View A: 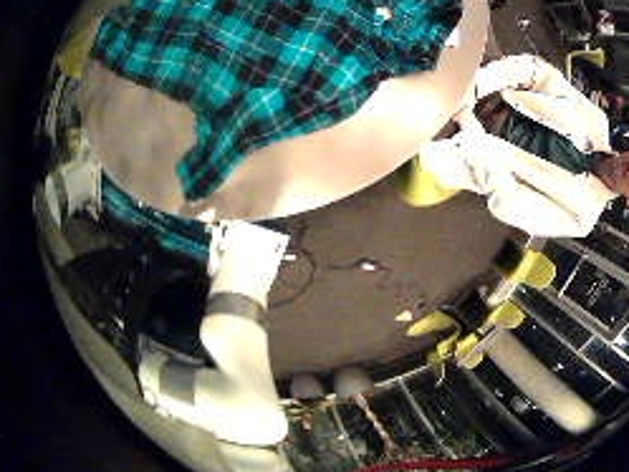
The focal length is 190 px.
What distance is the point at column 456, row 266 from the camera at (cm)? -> 167.2 cm
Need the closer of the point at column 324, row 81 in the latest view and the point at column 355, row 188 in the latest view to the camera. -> The point at column 324, row 81 in the latest view
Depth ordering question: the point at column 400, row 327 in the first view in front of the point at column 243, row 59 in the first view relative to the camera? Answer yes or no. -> No
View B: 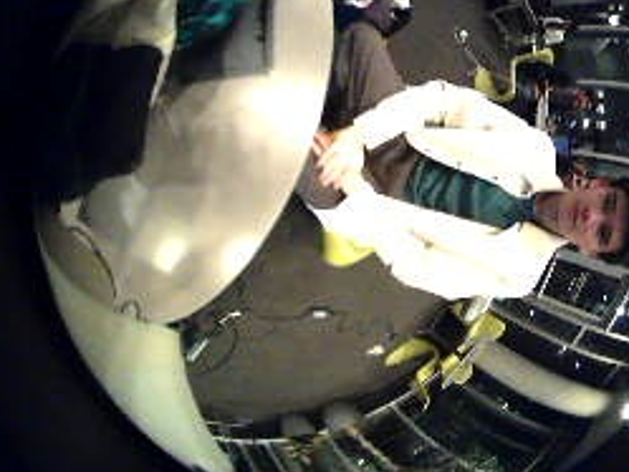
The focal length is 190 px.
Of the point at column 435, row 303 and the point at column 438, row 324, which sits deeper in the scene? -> The point at column 438, row 324
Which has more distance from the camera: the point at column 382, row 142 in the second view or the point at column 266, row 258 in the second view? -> The point at column 266, row 258 in the second view
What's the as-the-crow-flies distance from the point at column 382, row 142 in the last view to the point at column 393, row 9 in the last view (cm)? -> 45.5 cm
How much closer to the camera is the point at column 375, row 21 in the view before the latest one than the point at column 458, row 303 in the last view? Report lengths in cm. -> 216.9 cm
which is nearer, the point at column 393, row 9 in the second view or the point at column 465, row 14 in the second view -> The point at column 393, row 9 in the second view
